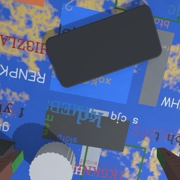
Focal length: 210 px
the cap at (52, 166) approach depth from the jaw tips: 11 centimeters.
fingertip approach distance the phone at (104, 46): 14 centimeters.
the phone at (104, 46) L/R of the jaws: Right.
